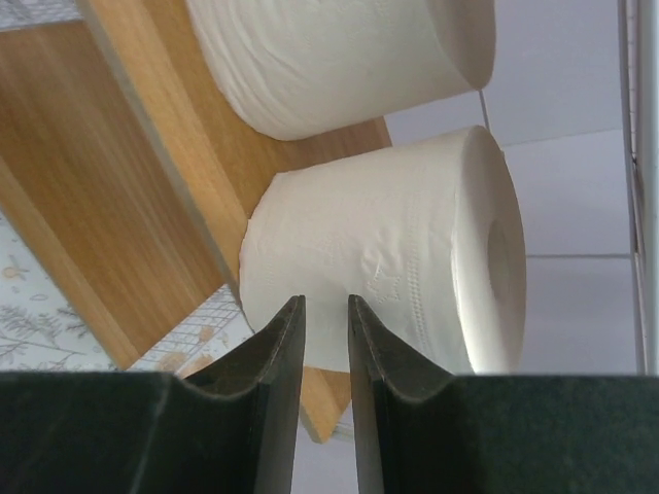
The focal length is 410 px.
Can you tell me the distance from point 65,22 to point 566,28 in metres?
0.472

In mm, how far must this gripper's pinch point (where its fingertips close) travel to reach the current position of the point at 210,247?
64

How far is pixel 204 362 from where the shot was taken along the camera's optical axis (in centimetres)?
46.5

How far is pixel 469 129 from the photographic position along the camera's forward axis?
150 millimetres

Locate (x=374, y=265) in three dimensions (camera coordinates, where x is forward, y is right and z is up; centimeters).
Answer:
(13.9, 1.5, -0.5)

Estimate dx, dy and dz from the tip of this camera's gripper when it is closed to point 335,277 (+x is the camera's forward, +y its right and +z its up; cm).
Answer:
(0.1, 0.3, 1.0)

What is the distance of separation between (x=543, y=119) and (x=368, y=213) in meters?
0.445

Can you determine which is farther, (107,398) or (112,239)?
(112,239)

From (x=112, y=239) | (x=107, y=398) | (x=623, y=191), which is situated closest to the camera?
(x=107, y=398)

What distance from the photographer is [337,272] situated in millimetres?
149

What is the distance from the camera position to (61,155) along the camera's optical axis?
1.111ft

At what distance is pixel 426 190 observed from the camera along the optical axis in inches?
5.34

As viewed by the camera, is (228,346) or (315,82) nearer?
(315,82)

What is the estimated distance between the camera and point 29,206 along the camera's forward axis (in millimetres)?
320

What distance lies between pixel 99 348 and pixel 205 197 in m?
0.279

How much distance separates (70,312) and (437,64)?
360 mm

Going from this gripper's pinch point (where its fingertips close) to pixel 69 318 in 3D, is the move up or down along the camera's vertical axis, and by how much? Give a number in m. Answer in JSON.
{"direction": "down", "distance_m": 0.040}

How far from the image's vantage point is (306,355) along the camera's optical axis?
0.178 m

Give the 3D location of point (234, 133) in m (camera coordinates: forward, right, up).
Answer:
(0.187, -0.044, 0.055)

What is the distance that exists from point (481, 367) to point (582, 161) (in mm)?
435

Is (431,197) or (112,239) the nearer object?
(431,197)

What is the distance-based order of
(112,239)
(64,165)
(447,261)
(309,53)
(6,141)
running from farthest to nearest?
(112,239) → (64,165) → (6,141) → (309,53) → (447,261)

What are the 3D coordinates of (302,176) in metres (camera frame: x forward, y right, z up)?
(0.186, -0.013, 0.034)

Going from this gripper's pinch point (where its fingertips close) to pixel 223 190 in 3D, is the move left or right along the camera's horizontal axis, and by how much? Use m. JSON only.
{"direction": "left", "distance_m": 0.046}

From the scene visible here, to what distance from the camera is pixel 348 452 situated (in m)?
0.447

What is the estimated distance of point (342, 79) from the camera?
0.513 feet

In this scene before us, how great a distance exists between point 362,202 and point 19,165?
31.0cm
